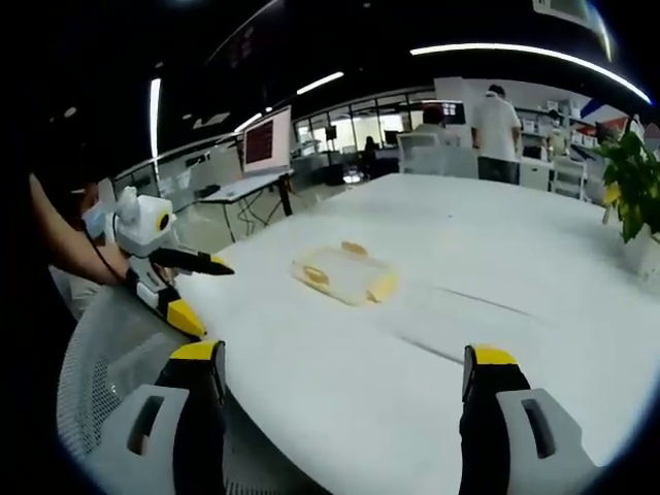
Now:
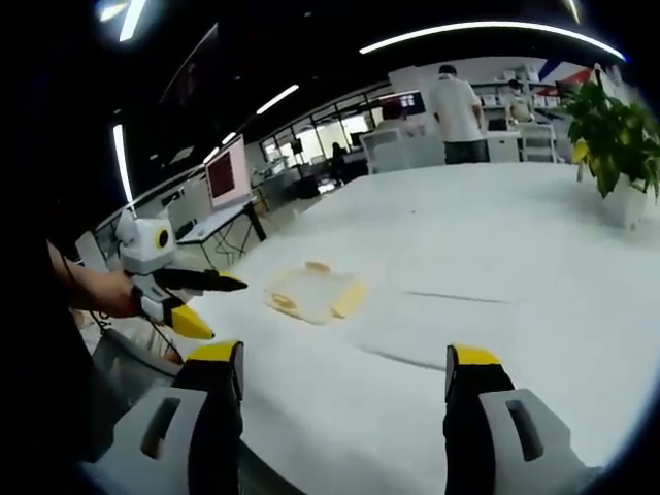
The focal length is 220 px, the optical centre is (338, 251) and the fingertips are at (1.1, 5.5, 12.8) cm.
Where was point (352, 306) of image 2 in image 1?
[388, 293]
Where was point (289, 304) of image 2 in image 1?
[322, 279]
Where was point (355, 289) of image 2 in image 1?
[390, 276]
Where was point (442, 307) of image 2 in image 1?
[475, 309]
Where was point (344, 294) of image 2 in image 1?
[381, 279]
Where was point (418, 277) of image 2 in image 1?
[452, 277]
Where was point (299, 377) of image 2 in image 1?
[327, 356]
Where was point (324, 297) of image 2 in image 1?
[360, 279]
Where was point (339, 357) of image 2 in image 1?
[372, 341]
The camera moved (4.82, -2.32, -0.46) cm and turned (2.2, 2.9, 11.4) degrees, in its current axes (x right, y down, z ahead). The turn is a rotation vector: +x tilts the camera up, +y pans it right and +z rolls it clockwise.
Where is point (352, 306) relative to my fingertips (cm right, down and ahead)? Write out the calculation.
Same point in image 1: (388, 293)
Lens distortion: small
With the camera's turn undone = (388, 293) rotated by (-2.2, -2.9, -11.4) degrees = (385, 292)
Shift in x = 385 − 352 = 33 px
Pixels from centre = 385 − 338 = 47 px
Depth = (focal length × move right − pixels from centre × move ahead) / shift = (220 × 4.82 − 47 × (-0.46)) / 33 = (1060.4 − (-21.62)) / 33 = 1082.02 / 33 = 32.8 cm
Right of the camera ≈ 2.2 cm
Down from the camera ≈ 8.4 cm
Offset = (right, down, depth) − fingertips = (2.2, 8.4, 32.8) − (1.1, 5.5, 12.8) = (1.1, 2.9, 20.0) cm
Is that point where the fingertips would close? no
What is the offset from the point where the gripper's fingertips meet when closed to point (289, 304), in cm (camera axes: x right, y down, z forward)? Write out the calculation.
Same point in image 1: (322, 279)
Lens distortion: too large to triangulate
Estimated depth ≈ 33.4 cm
Right of the camera ≈ -7.8 cm
Down from the camera ≈ 8.4 cm
Offset = (right, down, depth) − fingertips = (-7.8, 8.4, 33.4) − (1.1, 5.5, 12.8) = (-8.9, 2.9, 20.6) cm
Is that point where the fingertips would close? no
